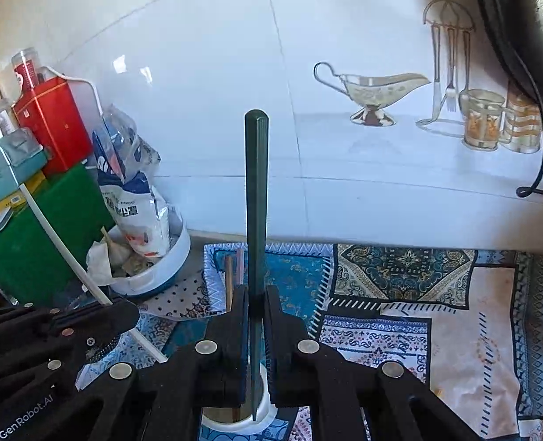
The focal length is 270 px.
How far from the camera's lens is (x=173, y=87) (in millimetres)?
342

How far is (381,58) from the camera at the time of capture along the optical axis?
0.794ft

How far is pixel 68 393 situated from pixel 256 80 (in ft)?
1.136

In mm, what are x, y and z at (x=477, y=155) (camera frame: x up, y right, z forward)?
(83, 263, 265)

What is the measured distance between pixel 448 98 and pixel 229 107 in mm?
280

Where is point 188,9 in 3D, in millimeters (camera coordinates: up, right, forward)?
(268, -98, 256)

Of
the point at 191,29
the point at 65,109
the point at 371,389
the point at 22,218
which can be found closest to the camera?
the point at 371,389

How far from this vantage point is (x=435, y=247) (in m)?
0.375

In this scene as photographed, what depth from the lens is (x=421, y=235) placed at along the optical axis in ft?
1.222

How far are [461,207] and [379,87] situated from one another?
0.665ft

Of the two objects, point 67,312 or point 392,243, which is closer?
point 67,312

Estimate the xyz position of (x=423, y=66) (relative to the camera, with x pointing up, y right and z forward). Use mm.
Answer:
(168, 170, 229)

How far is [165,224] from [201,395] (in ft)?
1.203

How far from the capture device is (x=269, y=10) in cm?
24.0

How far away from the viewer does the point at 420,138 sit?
11.22 inches

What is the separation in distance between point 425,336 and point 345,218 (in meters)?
0.222

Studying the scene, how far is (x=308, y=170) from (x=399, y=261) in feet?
0.658

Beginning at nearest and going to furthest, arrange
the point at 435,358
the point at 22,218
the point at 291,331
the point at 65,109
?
the point at 291,331 → the point at 435,358 → the point at 22,218 → the point at 65,109

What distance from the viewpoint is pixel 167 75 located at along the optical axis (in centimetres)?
33.1

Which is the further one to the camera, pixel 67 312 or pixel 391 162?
pixel 391 162

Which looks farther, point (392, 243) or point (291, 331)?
point (392, 243)

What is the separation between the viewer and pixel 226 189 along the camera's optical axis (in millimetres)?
440

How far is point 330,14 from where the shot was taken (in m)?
0.227
